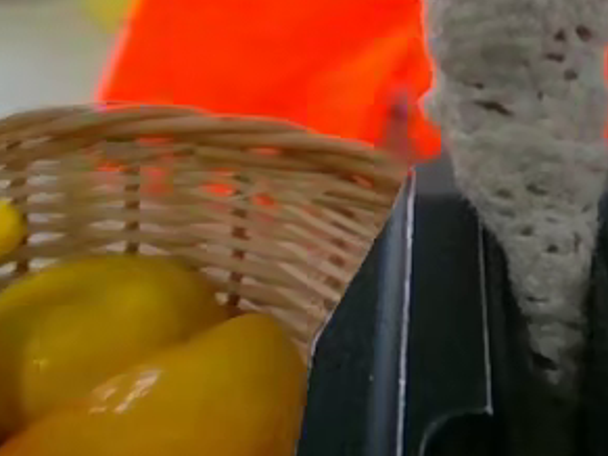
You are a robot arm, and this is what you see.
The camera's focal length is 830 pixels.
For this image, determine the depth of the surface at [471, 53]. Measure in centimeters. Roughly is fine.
Its depth is about 6 cm.
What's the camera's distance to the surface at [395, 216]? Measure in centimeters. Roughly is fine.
7 cm, roughly.
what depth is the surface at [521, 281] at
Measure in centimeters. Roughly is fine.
I'd estimate 6 cm.
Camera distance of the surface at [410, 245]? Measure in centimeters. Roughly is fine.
Looks like 6 cm.
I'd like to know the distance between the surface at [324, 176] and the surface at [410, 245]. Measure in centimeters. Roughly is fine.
I get 18 cm.
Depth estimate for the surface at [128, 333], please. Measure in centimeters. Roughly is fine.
It's 22 cm away.
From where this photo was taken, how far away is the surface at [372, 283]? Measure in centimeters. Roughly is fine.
Maybe 6 cm.
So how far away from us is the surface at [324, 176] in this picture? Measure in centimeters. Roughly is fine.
About 24 cm.
